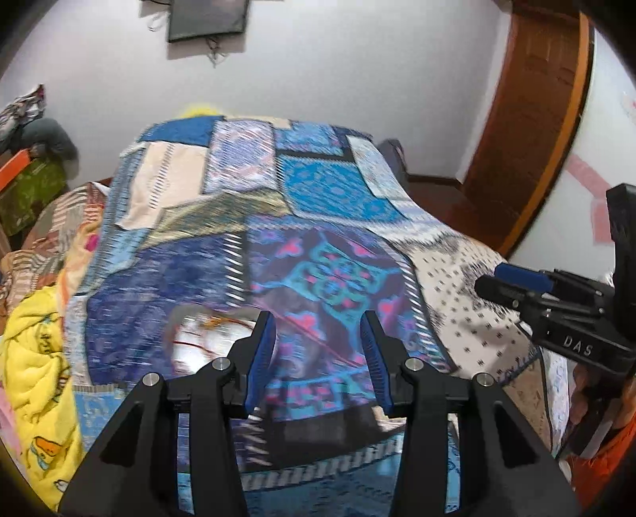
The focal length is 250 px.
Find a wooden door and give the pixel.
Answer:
(536, 119)

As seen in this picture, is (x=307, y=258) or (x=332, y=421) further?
(x=307, y=258)

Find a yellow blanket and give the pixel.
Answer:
(36, 358)

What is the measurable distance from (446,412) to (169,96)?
1.474m

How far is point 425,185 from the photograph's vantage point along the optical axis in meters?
1.844

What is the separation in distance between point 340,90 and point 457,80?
0.948 metres

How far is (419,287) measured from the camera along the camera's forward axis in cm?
28.1

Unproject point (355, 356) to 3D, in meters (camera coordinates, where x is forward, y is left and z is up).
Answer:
(0.222, -0.035, -0.097)

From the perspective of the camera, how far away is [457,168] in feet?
6.105

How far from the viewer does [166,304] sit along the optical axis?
0.205 m

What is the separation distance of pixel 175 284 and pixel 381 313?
0.218 meters

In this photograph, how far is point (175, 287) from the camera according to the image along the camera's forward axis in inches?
8.69

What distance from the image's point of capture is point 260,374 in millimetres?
82

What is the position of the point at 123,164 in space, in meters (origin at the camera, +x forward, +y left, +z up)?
(0.404, 0.458, 0.217)

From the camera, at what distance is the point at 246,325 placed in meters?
0.200

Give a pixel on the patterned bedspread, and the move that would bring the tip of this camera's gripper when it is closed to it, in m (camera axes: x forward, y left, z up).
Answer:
(318, 190), offset (0.399, 0.000, 0.182)

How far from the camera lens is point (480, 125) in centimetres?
149.8

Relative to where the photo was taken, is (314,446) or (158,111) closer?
(314,446)

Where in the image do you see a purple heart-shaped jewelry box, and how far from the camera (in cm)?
[202,338], 17.9 cm

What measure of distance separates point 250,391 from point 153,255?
240 mm

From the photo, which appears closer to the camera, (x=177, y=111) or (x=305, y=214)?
(x=305, y=214)
